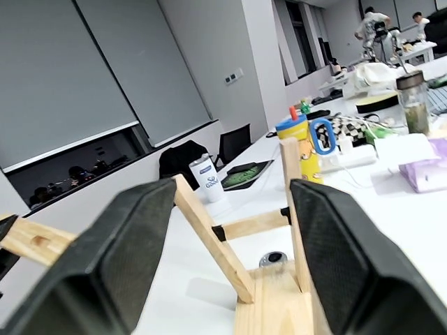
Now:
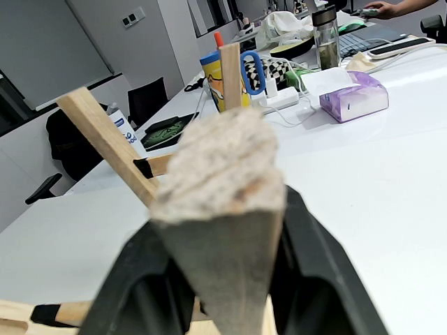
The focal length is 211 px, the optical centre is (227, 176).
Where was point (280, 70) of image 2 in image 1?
[359, 129]
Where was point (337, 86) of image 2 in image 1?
[415, 157]
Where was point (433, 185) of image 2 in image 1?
out of view
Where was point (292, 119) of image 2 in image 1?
[363, 181]
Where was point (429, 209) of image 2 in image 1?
out of view
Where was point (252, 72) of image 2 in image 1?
[323, 136]
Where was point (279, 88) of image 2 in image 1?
[355, 146]
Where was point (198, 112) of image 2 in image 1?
[272, 160]
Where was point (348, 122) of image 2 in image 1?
[425, 193]
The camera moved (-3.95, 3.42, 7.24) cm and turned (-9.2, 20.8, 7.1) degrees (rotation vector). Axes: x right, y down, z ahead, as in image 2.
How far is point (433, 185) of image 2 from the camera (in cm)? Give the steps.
Same point in image 1: out of view, so can't triangulate
Depth by eye ≈ 26.7 cm
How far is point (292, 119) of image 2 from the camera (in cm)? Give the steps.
Same point in image 1: (363, 181)
Lens distortion: small
Corrected for the turn = (363, 181) rotated by (9.2, -20.8, -7.1) degrees = (271, 138)
Shift in x = 271 − 292 = -21 px
Pixels from centre = 271 − 227 = 44 px
Depth = (focal length × move right − pixels from centre × move ahead) / shift = (211 × (-3.95) − 44 × 7.24) / (-21) = (-833.45 − 318.56) / (-21) = -1152.01 / (-21) = 54.9 cm
